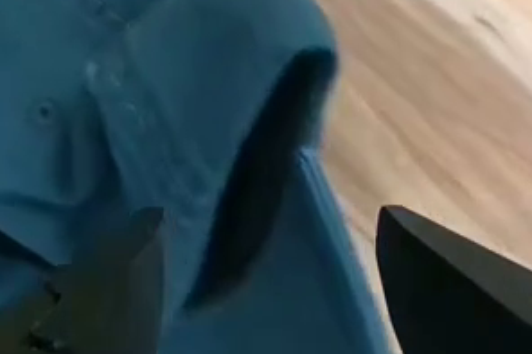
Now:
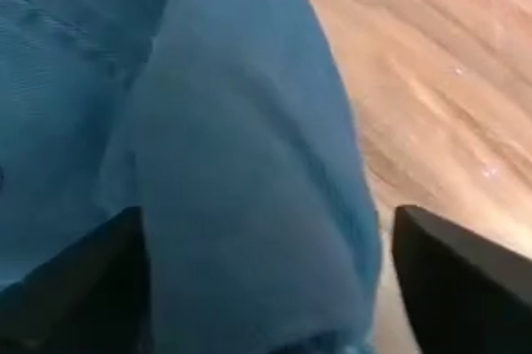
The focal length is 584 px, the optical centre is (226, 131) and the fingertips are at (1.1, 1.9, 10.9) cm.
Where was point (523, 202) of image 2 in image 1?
[422, 182]
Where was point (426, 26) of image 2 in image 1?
[366, 57]
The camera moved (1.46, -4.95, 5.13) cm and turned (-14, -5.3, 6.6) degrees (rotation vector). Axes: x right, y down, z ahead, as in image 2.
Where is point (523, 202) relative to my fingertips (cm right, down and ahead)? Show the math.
Match in image 1: (422, 182)
Lens distortion: small
With the camera's turn undone = (422, 182) rotated by (14, 5.3, -6.6) degrees = (484, 10)
Disparity in y = 10 - 202 = -192 px
Pixels from centre = 10 - 131 = -121 px
Depth = (focal length · move down - pixels from centre · move ahead) / disparity = (584 · (-4.95) - (-121) · 5.13) / (-192) = (-2890.8 - (-620.73)) / (-192) = -2270.07 / (-192) = 11.8 cm
Right of the camera = (x - centre x) · depth / focal length = (523 - 226) · 11.8 / 584 = 6.0 cm
Down from the camera = (y - centre y) · depth / focal length = (202 - 131) · 11.8 / 584 = 1.4 cm
From the fingertips = (right, down, depth) - fingertips = (6.0, 1.4, 11.8) - (1.1, 1.9, 10.9) = (4.9, -0.5, 0.9) cm
If I closed now, would that point be between the fingertips? maybe
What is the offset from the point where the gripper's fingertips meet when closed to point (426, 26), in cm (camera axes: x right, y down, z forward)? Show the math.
Match in image 1: (366, 57)
Lens distortion: small
With the camera's turn undone = (366, 57) rotated by (14, 5.3, -6.6) degrees = (417, -121)
Disparity in y = -121 - 26 = -147 px
Pixels from centre = -121 - 131 = -252 px
Depth = (focal length · move down - pixels from centre · move ahead) / disparity = (584 · (-4.95) - (-252) · 5.13) / (-147) = (-2890.8 - (-1292.76)) / (-147) = -1598.04 / (-147) = 10.9 cm
Right of the camera = (x - centre x) · depth / focal length = (426 - 226) · 10.9 / 584 = 3.7 cm
Down from the camera = (y - centre y) · depth / focal length = (26 - 131) · 10.9 / 584 = -2.0 cm
From the fingertips = (right, down, depth) - fingertips = (3.7, -2.0, 10.9) - (1.1, 1.9, 10.9) = (2.6, -3.9, 0.0) cm
If I closed now, would that point be between the fingertips? no
